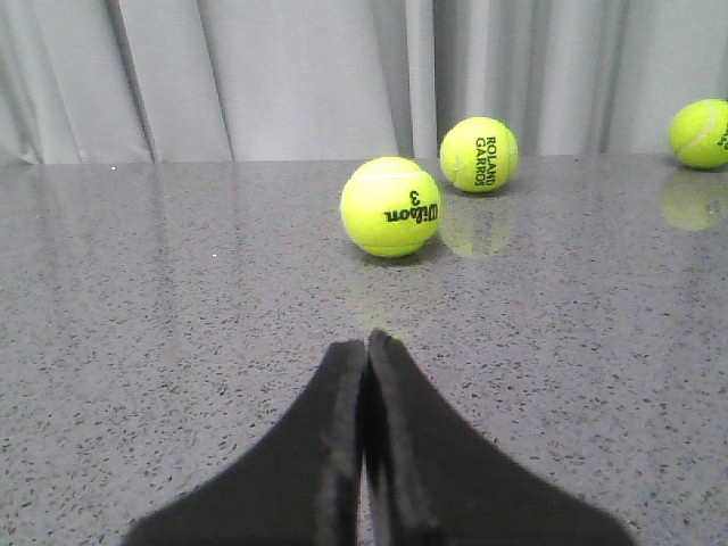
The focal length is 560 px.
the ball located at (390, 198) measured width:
6.4 centimeters
